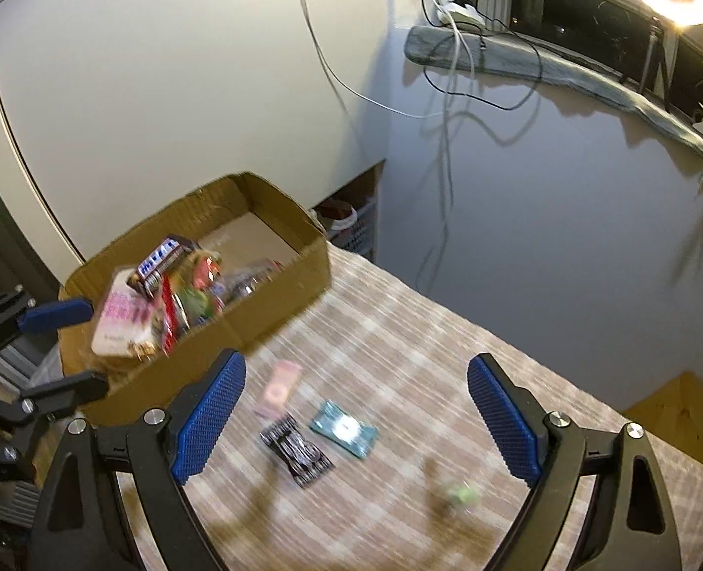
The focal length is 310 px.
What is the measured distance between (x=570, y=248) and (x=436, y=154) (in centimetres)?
34.7

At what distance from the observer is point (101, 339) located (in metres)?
0.20

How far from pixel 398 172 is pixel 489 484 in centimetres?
66.8

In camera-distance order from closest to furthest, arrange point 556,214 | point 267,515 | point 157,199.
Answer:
point 267,515 < point 157,199 < point 556,214

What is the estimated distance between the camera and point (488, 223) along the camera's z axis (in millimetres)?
607

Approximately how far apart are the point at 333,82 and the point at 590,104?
0.44m

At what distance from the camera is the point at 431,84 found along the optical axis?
486 mm

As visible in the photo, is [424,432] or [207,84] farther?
[207,84]

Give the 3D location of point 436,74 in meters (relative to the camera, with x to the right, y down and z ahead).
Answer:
(0.162, -0.397, 0.461)

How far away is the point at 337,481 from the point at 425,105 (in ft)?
2.07

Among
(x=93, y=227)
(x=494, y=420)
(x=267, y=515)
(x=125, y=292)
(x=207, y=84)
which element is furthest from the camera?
(x=207, y=84)

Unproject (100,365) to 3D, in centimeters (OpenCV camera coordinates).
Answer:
(-22.8, 7.6, 20.0)

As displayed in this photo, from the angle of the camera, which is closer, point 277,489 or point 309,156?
point 277,489

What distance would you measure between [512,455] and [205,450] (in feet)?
0.30

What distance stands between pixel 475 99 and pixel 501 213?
9.49 inches

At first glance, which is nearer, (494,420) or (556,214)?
(494,420)

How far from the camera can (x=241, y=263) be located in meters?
0.30

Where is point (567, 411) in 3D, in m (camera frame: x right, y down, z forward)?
(0.180, 0.108, 0.193)

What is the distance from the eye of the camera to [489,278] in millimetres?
696

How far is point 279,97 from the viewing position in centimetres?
37.7

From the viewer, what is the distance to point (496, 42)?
344mm

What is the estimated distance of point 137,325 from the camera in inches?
8.56

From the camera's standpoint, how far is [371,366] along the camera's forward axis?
0.772 ft
